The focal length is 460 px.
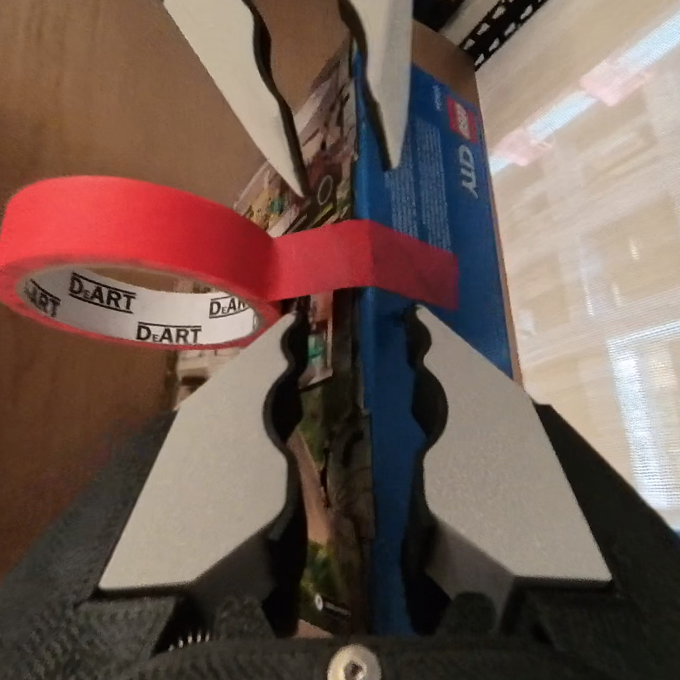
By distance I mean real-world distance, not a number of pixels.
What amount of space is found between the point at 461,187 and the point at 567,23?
0.603 m

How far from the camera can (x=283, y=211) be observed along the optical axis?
21.1cm

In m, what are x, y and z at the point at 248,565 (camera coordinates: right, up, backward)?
(-0.013, -0.033, -0.067)

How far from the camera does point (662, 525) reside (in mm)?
67

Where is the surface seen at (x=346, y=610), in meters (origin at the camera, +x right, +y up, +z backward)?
(0.002, -0.078, -0.131)

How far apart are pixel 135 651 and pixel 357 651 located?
2.7 cm

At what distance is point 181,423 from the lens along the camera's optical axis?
92 mm

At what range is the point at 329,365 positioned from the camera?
0.510ft

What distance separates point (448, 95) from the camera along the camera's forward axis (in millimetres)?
211

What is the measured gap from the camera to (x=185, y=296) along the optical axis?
0.713ft

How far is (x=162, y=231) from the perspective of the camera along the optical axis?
0.455 feet

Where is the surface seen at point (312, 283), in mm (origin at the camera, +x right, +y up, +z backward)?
(-9, 19, -158)

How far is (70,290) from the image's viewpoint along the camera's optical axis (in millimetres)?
190

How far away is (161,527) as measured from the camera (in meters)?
0.071
